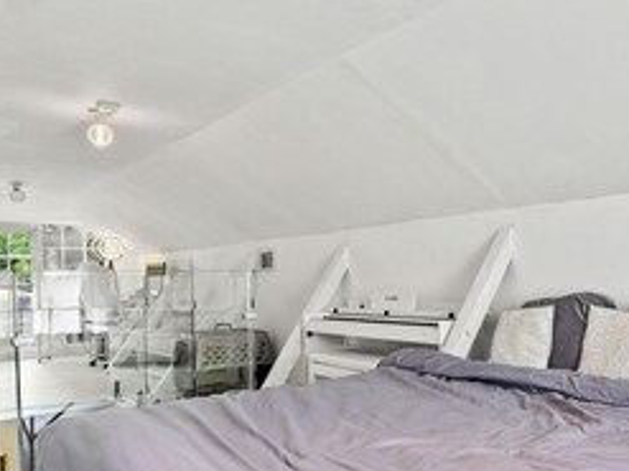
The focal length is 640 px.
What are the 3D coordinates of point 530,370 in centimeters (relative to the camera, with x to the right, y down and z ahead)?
(92, 57, 254)

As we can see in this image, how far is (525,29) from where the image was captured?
2482 millimetres

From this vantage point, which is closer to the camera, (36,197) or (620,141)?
(620,141)

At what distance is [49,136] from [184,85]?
1.78 metres

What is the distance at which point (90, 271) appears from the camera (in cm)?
471

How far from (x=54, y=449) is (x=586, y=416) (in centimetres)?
165

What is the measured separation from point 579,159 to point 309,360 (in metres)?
2.40

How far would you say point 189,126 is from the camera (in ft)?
15.1

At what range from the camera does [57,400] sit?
4.14 m

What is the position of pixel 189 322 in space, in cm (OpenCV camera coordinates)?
(-85, 66, 502)

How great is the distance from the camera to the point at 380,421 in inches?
86.2

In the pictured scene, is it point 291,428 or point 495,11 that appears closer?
point 291,428

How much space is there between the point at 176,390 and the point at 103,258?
5.64 m

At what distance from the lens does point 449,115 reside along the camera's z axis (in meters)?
3.22

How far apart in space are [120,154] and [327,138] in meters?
2.27

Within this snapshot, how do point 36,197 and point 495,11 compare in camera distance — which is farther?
point 36,197

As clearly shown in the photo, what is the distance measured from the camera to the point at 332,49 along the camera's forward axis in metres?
3.10

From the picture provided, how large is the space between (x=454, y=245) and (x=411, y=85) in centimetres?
127

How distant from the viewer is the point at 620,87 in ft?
8.23

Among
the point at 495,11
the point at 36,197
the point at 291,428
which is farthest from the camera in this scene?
the point at 36,197

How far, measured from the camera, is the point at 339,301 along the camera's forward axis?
5.11m

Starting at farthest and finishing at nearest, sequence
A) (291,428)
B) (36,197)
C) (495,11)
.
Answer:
(36,197) → (495,11) → (291,428)

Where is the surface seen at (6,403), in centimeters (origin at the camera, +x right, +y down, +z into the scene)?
(-184, 107, 442)
